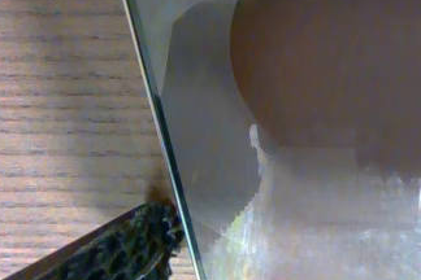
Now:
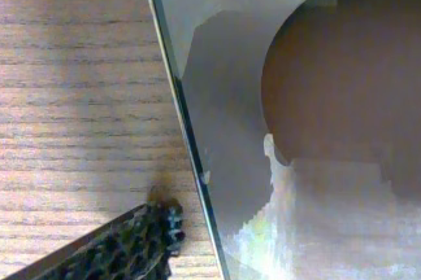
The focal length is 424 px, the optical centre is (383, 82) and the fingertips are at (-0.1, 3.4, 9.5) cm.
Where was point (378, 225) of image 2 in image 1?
[354, 195]
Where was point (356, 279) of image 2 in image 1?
[329, 246]
